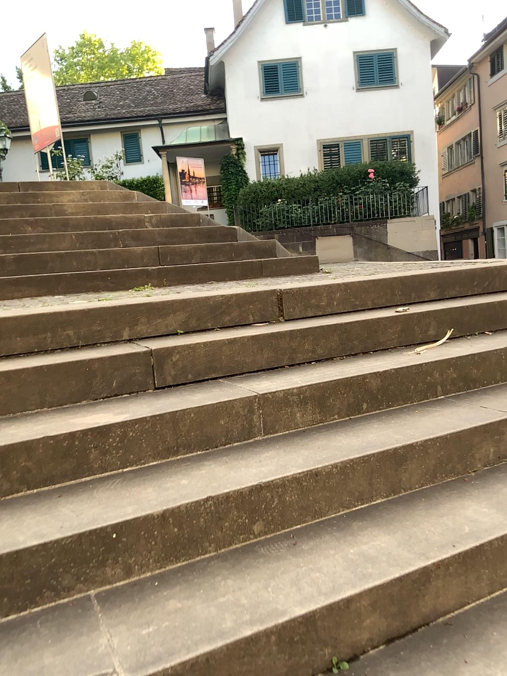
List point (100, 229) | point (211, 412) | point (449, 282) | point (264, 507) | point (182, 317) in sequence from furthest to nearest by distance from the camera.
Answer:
point (100, 229) > point (449, 282) > point (182, 317) > point (211, 412) > point (264, 507)

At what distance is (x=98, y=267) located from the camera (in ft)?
12.5

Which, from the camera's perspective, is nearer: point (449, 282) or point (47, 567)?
point (47, 567)

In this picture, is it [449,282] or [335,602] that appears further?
[449,282]

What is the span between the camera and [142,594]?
4.07ft

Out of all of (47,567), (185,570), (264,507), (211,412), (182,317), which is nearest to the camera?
(47,567)

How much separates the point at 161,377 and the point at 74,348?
0.37 meters

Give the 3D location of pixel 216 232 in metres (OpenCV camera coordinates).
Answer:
(-0.30, -0.83, 4.73)

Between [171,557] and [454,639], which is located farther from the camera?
[171,557]

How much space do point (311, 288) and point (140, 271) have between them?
1.58 metres

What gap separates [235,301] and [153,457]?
98 cm

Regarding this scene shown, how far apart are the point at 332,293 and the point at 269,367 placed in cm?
67

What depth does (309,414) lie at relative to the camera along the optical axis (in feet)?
6.25

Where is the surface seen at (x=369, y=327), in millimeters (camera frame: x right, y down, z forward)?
(507, -14, 2428)

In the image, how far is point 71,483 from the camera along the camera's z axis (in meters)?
1.53

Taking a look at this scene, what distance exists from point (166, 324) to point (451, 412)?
3.73 ft

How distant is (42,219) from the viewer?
14.8 feet

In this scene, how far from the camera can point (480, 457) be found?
178cm

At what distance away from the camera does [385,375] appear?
2.06 metres

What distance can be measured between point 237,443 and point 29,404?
0.68 metres

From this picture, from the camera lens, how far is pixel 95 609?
1198 mm

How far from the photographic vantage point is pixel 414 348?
2.33m

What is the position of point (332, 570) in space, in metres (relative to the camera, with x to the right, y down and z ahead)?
(0.18, 0.54, 1.27)
